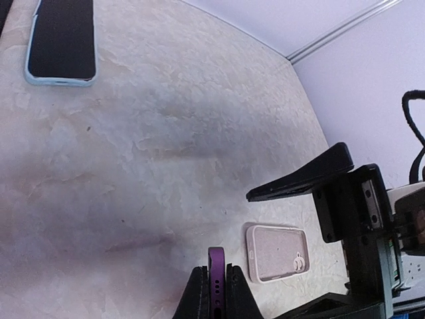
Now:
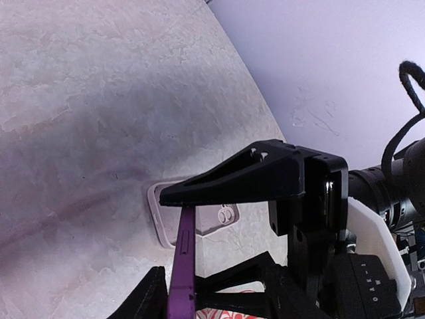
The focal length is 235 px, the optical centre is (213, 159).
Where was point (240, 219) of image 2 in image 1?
[308, 270]
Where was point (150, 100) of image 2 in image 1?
[254, 152]
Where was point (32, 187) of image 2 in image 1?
[158, 204]
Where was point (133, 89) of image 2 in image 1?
[242, 139]
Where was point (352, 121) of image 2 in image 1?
hidden
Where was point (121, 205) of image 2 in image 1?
[226, 238]
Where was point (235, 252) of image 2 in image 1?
[300, 298]
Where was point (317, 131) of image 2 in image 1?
hidden
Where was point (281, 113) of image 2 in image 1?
hidden
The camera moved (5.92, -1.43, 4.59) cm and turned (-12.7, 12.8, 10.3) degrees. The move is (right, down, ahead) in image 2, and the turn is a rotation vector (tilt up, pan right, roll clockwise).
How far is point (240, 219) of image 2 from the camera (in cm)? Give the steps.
Match in image 1: (308, 270)
Lens distortion: too large to triangulate
Depth by eye: about 36.8 cm
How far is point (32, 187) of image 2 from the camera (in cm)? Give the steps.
Match in image 1: (158, 204)
Lens distortion: too large to triangulate
Depth by eye: about 15.8 cm
